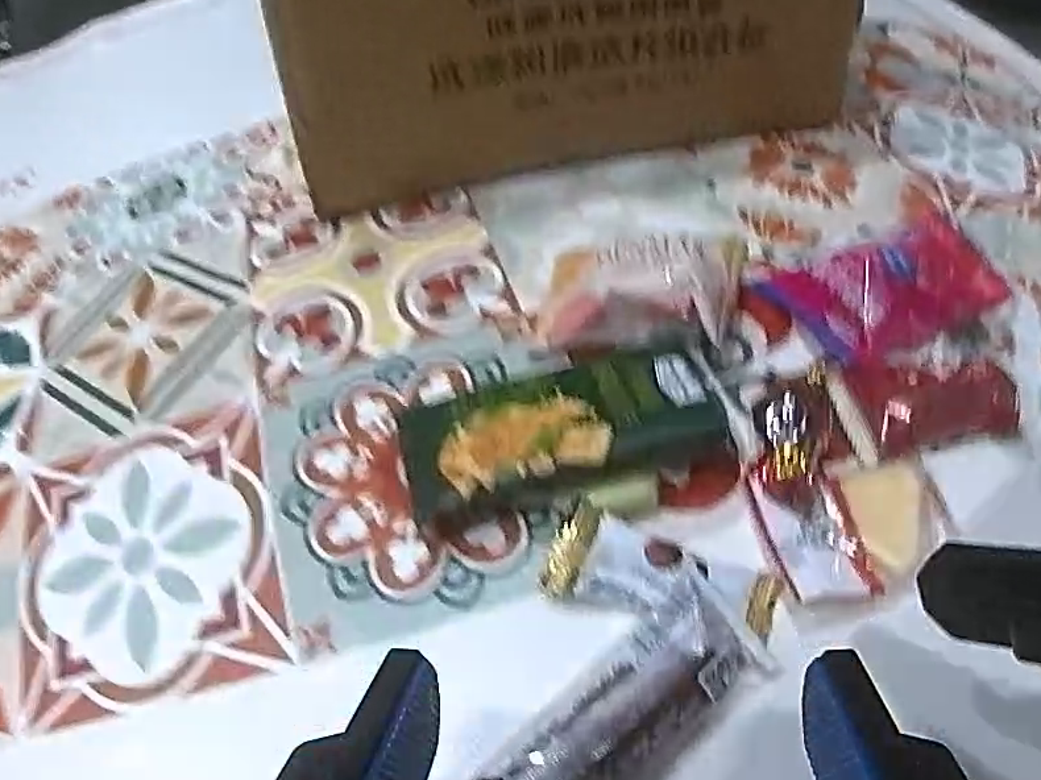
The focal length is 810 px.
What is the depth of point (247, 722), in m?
0.18
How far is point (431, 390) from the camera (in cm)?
24.3
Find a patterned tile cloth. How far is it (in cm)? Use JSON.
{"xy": [70, 472], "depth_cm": 22.3}
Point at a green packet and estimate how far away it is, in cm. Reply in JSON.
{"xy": [546, 436], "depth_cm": 20.8}
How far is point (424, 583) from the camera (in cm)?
20.4
